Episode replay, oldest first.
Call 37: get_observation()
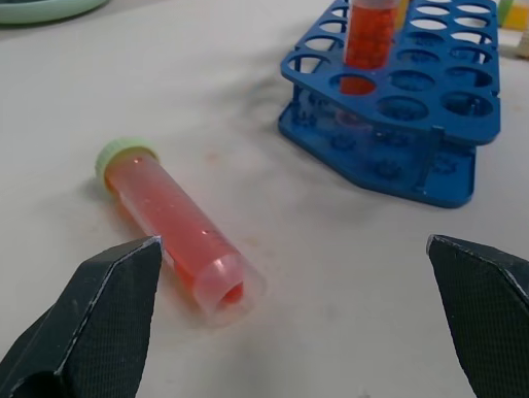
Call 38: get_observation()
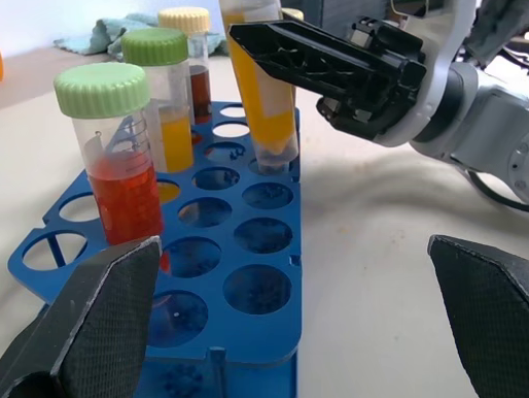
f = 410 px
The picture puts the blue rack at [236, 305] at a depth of 16 centimetres.
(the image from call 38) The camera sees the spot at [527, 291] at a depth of 7 centimetres.
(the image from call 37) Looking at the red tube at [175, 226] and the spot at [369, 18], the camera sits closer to the red tube at [175, 226].
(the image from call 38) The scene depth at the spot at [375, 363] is 18 centimetres.
